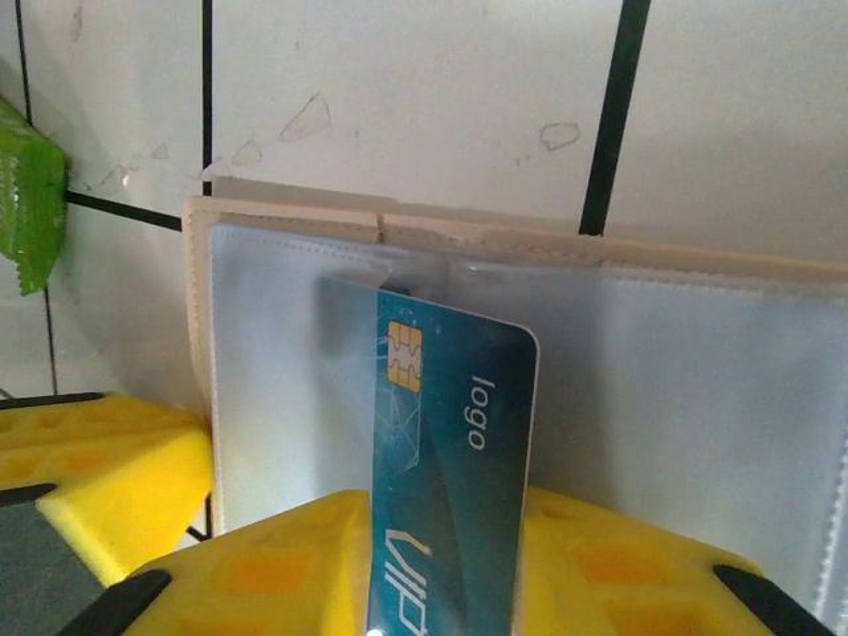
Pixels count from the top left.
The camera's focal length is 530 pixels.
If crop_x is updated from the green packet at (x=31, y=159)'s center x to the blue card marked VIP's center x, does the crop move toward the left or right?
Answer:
Right
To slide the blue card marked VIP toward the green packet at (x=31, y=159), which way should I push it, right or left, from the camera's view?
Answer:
Left
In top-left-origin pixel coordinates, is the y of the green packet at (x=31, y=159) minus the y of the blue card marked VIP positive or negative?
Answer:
Negative
